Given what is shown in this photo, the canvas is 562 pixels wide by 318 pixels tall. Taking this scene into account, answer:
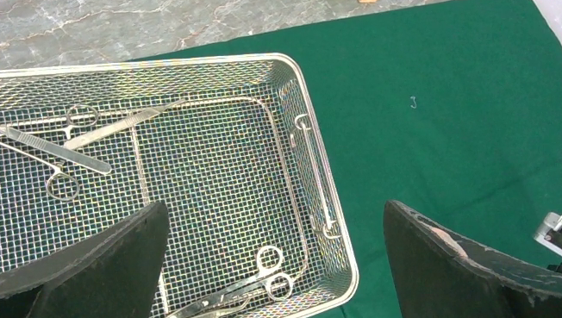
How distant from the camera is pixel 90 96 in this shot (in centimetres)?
35.5

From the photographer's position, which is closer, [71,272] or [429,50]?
[71,272]

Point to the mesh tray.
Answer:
(334, 240)

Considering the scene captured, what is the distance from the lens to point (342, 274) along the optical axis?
0.359m

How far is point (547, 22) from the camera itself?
0.682m

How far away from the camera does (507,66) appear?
23.62 inches

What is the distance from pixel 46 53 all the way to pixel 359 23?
385 mm

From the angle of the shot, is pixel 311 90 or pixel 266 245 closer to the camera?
pixel 266 245

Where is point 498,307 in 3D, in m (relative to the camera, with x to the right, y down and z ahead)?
(0.042, 0.029, 0.071)

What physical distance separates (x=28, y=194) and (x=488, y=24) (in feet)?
2.240

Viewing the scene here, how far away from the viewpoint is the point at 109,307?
0.316ft

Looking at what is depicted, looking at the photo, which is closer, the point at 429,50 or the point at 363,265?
the point at 363,265

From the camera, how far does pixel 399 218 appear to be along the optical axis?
0.128m

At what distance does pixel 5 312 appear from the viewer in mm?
60

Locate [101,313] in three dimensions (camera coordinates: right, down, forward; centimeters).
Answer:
(-4.5, 3.8, 9.1)

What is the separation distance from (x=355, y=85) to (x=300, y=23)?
0.355 ft

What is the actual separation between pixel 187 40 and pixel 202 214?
20.1cm

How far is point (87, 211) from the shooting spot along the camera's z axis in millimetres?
344
